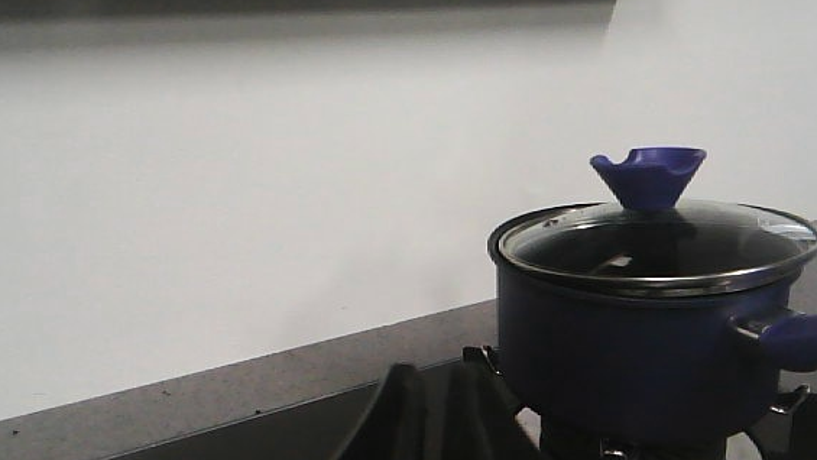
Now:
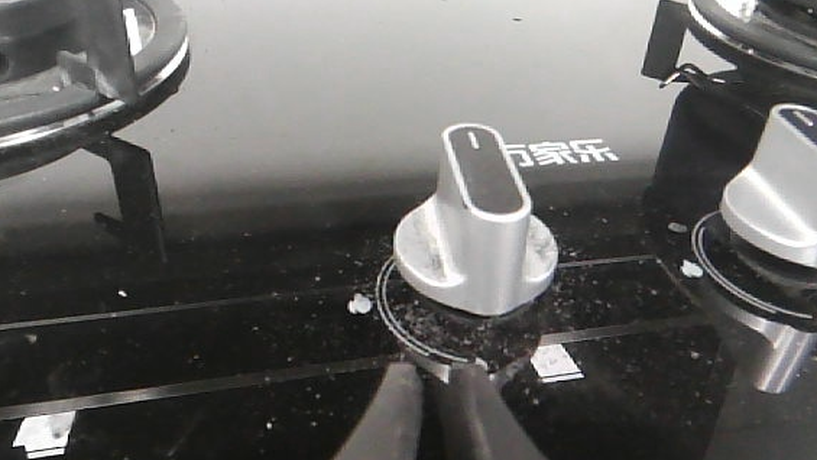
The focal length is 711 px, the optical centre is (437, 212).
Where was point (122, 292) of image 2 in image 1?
out of view
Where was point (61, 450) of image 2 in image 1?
out of view
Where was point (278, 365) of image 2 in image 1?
out of view
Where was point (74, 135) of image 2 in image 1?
out of view
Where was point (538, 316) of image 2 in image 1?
out of view
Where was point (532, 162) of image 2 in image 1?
out of view
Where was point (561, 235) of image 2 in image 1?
out of view
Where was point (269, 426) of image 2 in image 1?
out of view
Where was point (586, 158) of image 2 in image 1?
out of view
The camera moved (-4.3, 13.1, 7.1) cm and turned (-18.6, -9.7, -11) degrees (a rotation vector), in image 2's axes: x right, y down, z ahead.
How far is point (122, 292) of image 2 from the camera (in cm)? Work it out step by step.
Same point in image 1: out of view, so can't triangulate
Estimated depth ~ 18.6 cm
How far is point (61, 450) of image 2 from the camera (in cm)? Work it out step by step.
Same point in image 1: out of view, so can't triangulate
Estimated depth ~ 14.6 cm
